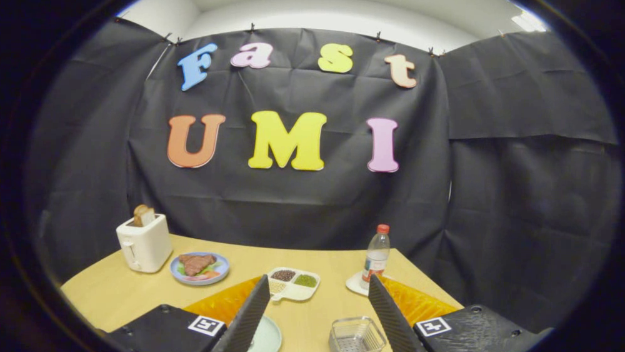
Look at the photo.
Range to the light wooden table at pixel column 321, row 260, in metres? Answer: The light wooden table at pixel column 321, row 260 sits about 0.69 metres away.
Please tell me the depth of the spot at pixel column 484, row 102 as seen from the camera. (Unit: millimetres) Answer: It's roughly 806 millimetres from the lens.
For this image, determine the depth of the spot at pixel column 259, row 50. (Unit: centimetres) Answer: Looks like 97 centimetres.
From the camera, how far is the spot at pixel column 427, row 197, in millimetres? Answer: The camera is 984 millimetres from the spot at pixel column 427, row 197.
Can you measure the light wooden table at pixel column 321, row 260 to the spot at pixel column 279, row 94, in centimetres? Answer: The distance is about 91 centimetres.
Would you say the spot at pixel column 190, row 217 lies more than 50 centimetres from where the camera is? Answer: Yes
